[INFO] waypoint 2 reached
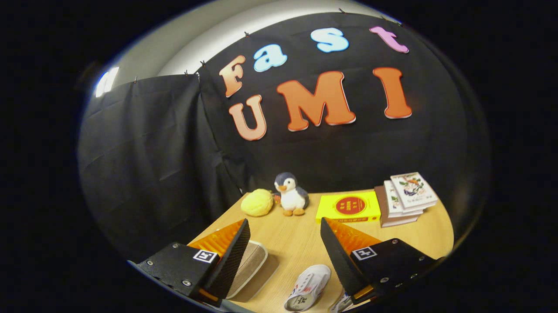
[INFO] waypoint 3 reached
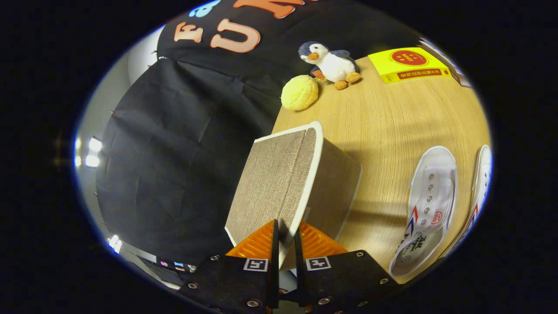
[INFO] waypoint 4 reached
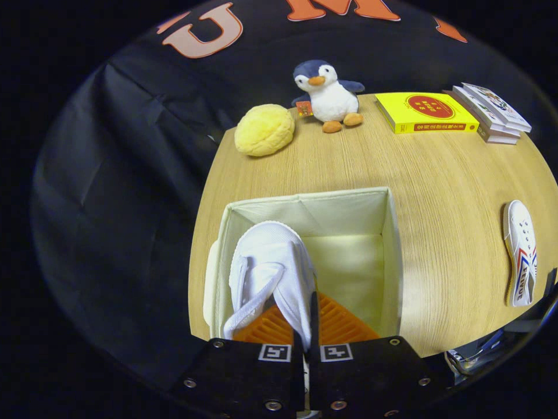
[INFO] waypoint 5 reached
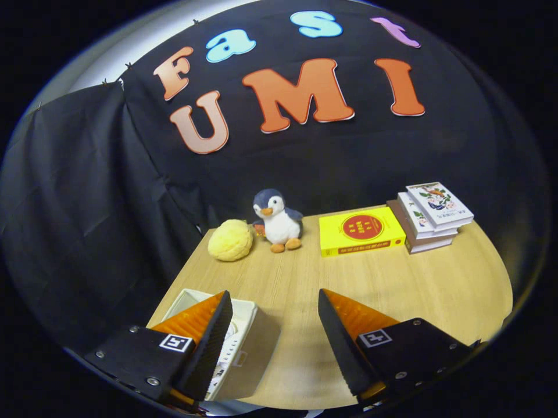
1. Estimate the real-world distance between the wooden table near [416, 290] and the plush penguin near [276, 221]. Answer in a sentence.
The distance from the wooden table near [416, 290] to the plush penguin near [276, 221] is 19.2 inches.
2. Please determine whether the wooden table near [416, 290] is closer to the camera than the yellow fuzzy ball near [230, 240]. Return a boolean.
true
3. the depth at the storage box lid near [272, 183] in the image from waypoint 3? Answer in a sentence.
The storage box lid near [272, 183] in the image from waypoint 3 is at a depth of 7.5 inches.
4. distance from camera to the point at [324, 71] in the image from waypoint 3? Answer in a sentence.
The point at [324, 71] in the image from waypoint 3 has a depth from the camera of 14.6 inches.
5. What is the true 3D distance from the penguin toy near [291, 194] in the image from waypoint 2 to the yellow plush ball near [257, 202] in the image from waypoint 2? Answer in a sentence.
The segment joining the penguin toy near [291, 194] in the image from waypoint 2 and the yellow plush ball near [257, 202] in the image from waypoint 2 has a length of 6.5 inches.
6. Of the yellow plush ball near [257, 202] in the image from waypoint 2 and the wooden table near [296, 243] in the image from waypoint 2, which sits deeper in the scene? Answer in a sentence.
As for the yellow plush ball near [257, 202] in the image from waypoint 2 and the wooden table near [296, 243] in the image from waypoint 2, the farther away is the yellow plush ball.
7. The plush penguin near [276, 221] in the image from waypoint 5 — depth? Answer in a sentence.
The z-distance from the camera to the plush penguin near [276, 221] in the image from waypoint 5 is 24.6 inches.
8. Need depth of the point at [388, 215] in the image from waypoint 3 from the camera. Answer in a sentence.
The depth of the point at [388, 215] in the image from waypoint 3 is 7.4 inches.
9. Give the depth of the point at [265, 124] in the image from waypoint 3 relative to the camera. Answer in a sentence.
From the lens, the point at [265, 124] in the image from waypoint 3 is about 40.8 inches away.
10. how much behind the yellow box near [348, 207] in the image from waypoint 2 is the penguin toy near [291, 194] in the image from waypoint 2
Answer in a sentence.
The depth of the penguin toy near [291, 194] in the image from waypoint 2 exceeds that of the yellow box near [348, 207] in the image from waypoint 2 by 4.3 inches.
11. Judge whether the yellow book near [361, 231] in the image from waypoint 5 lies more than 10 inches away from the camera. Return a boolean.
true
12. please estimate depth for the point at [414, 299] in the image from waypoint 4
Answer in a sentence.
The point at [414, 299] in the image from waypoint 4 appears at a camera distance of 8.5 inches.
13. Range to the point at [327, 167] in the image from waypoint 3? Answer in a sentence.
Looking through the camera, the point at [327, 167] in the image from waypoint 3 is about 7.2 inches away.
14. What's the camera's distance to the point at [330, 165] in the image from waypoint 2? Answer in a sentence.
The depth of the point at [330, 165] in the image from waypoint 2 is 30.3 inches.
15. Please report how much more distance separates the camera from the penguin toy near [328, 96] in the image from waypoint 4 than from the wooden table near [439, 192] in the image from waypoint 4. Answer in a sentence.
The range offset of the penguin toy near [328, 96] in the image from waypoint 4 beyond the wooden table near [439, 192] in the image from waypoint 4 is 3.8 inches.
